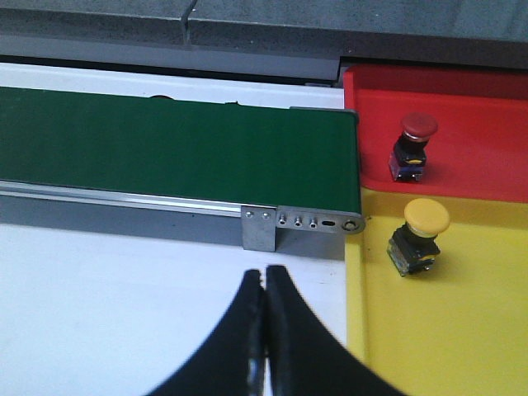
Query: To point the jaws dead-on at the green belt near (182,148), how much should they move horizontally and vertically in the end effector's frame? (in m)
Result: left: 0.09 m and down: 0.04 m
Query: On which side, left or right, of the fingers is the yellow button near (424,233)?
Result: right
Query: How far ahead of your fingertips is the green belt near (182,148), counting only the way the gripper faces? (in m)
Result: 0.31 m
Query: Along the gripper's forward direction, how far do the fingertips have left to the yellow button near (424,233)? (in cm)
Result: 21 cm
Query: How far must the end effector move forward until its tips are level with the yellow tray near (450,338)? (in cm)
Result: 19 cm
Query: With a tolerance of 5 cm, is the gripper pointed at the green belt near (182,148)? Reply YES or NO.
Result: NO
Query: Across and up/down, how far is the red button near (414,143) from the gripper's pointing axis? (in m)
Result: right: 0.16 m and down: 0.04 m
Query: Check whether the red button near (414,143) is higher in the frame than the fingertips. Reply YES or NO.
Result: YES
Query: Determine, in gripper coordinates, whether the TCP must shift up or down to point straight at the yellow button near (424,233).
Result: down
